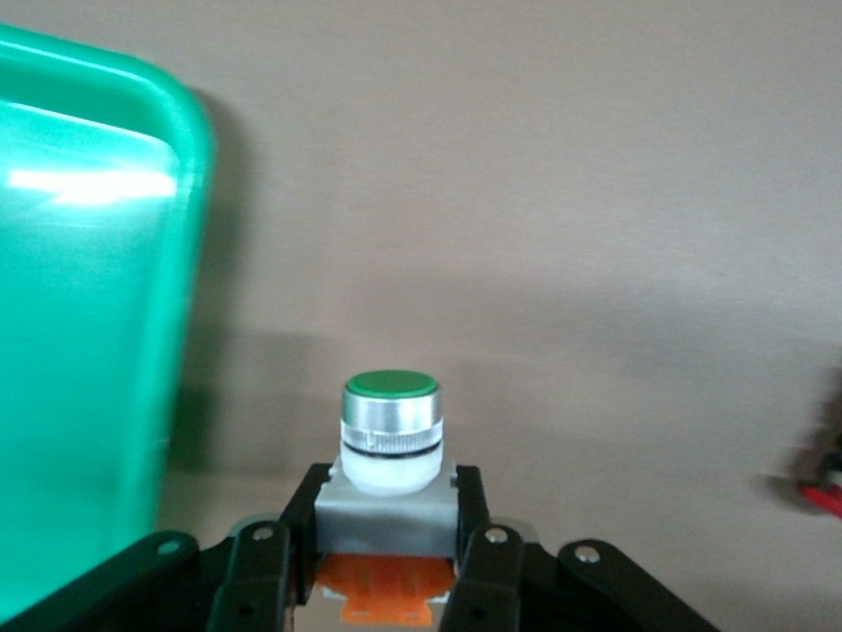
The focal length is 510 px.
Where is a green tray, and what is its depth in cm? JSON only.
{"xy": [107, 141], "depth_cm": 19.0}
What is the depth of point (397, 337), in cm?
21.2
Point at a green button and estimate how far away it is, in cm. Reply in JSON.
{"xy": [384, 385], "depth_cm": 13.6}
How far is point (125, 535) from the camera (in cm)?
18.7
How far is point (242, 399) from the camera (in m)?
0.210
